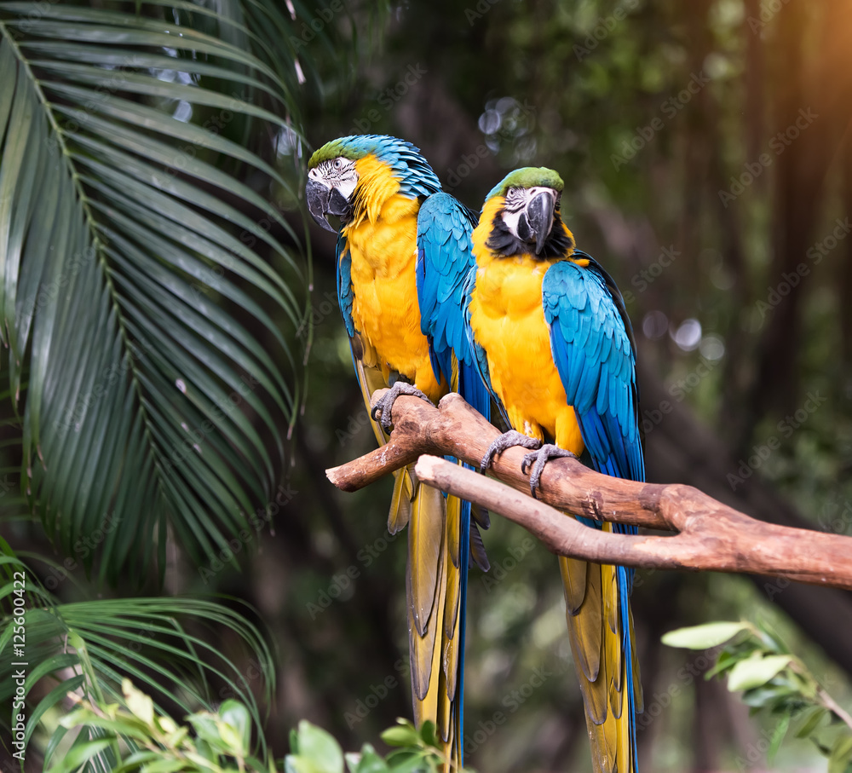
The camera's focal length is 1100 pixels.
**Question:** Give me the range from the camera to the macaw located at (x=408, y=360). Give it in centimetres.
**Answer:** 136.4

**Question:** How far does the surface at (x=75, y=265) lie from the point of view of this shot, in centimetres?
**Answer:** 128.0

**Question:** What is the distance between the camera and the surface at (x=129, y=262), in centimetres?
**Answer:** 130.7

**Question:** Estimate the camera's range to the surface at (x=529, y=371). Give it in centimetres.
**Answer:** 123.5

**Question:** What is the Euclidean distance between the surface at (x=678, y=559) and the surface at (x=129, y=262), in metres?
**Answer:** 0.731

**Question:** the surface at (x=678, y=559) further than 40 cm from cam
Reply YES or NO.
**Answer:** YES

